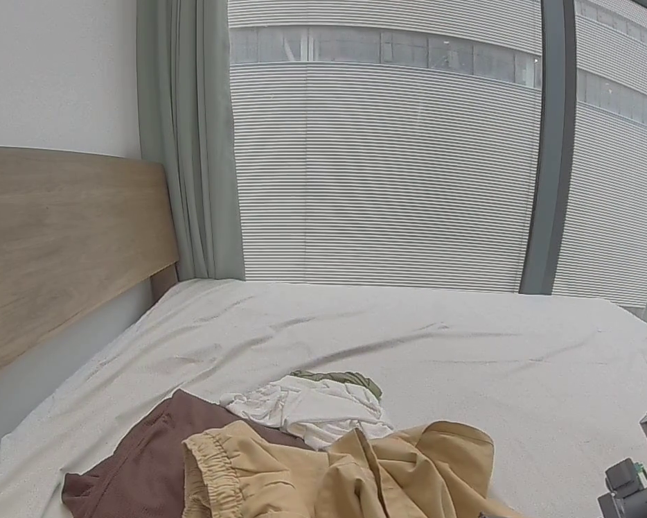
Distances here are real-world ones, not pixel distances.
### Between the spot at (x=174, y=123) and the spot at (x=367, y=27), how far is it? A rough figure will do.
0.9 m.

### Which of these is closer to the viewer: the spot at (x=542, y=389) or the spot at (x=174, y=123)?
The spot at (x=542, y=389).

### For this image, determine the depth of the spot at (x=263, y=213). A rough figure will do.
1.5 m.

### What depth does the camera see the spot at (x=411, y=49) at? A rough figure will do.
1.5 m.

